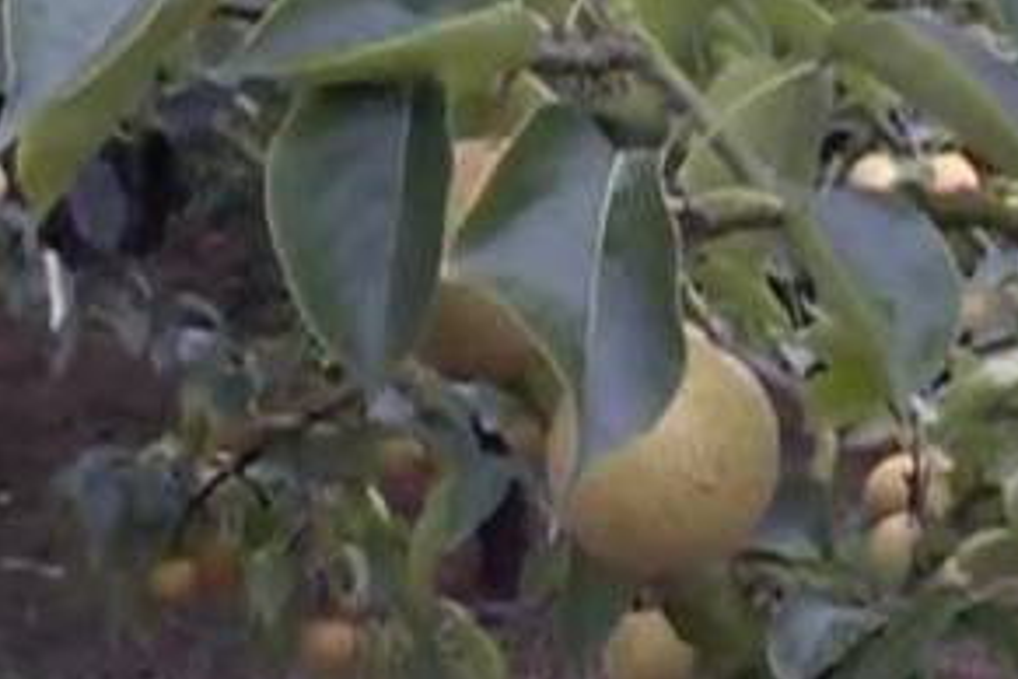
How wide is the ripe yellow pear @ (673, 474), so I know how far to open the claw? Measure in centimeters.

7.9cm

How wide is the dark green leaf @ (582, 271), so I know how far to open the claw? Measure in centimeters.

6.6cm

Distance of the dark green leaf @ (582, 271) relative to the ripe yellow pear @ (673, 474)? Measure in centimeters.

17.1cm

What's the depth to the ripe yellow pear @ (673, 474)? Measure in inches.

59.1in

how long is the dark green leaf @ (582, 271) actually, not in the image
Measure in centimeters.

10.1cm

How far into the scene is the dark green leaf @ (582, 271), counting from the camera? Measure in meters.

1.352m

